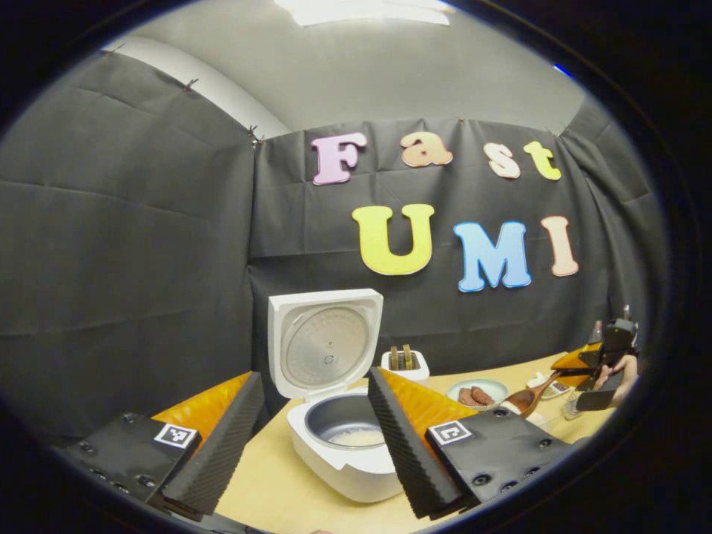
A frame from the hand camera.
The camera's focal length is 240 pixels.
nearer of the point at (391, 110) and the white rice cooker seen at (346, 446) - The white rice cooker seen at (346, 446).
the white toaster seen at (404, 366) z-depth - 655 mm.
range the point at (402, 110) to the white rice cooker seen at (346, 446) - 3131 mm.
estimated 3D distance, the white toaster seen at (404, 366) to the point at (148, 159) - 1180 mm.
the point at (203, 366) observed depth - 699 mm.
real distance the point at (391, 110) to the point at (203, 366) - 3142 mm.
